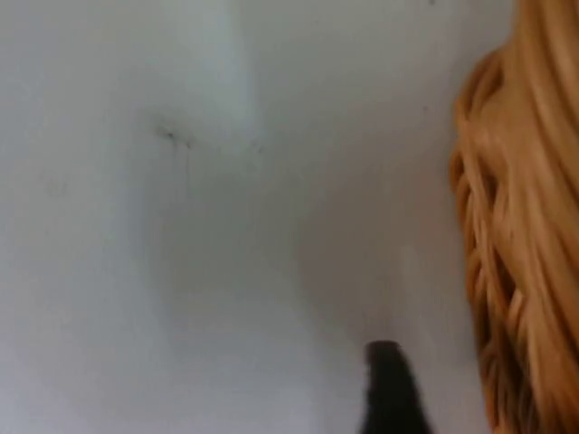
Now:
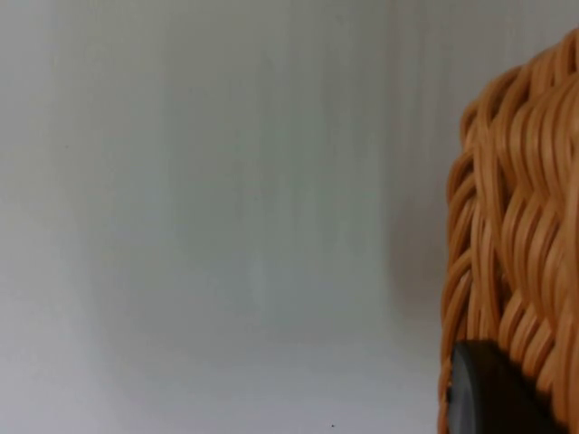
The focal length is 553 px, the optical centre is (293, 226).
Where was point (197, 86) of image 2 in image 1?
out of view
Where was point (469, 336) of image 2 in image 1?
moved
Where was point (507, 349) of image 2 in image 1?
moved
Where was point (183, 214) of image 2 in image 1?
out of view
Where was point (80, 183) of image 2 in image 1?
out of view
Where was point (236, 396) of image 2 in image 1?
out of view
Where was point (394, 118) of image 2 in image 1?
out of view
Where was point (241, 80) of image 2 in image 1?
out of view
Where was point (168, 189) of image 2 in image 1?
out of view
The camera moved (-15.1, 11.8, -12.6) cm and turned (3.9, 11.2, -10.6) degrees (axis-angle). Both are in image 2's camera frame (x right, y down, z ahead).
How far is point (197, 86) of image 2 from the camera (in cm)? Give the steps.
Match in image 1: out of view, so can't triangulate
Depth by eye ~ 19.2 cm
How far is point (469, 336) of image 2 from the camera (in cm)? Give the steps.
Match in image 1: it moved, so can't triangulate
Depth by eye ~ 13.8 cm
